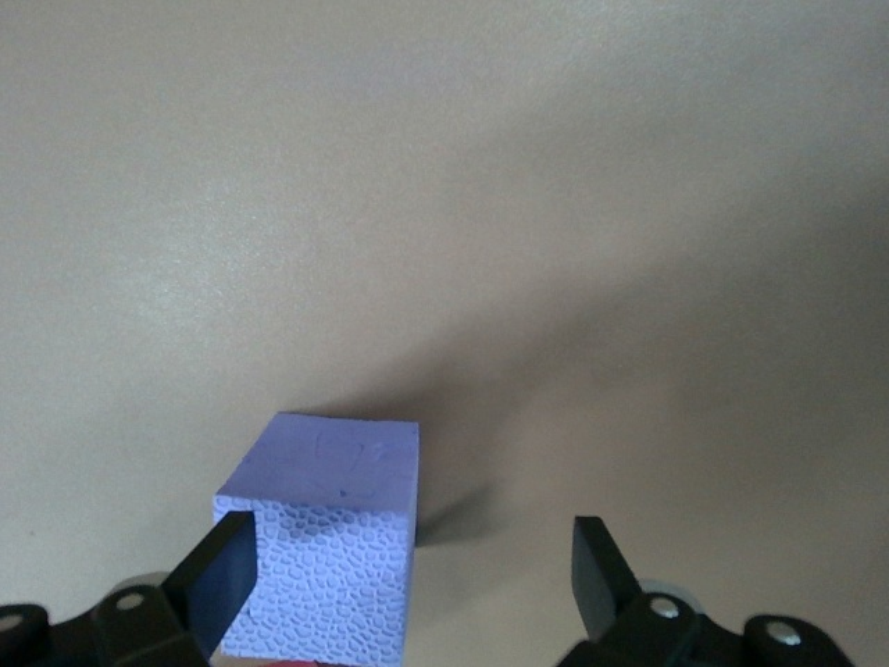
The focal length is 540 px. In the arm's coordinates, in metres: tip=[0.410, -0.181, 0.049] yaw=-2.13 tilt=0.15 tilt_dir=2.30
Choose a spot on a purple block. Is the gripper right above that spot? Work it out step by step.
Purple block: pixel (322, 535)
Spot straight below the gripper: (415, 543)
Gap right in the picture ≈ -0.027 m
Gap up in the picture ≈ 0.004 m
Picture right, in the arm's axes = (cos(yaw), sin(yaw)) = (cos(-2.13), sin(-2.13)) = (-0.531, -0.848)
Picture up, in the arm's axes = (-sin(yaw), cos(yaw)) = (0.848, -0.531)
Move = gap right × picture right + gap up × picture up = -0.027 × (-0.531, -0.848) + 0.004 × (0.848, -0.531) = (0.018, 0.021) m
Goal = tip + move = (0.410, -0.181) + (0.018, 0.021) = (0.428, -0.160) m
Distance to move = √(0.018² + 0.021²) = 0.028 m
Lined up (within 0.02 m)? 0.028 ≥ 0.02, so no
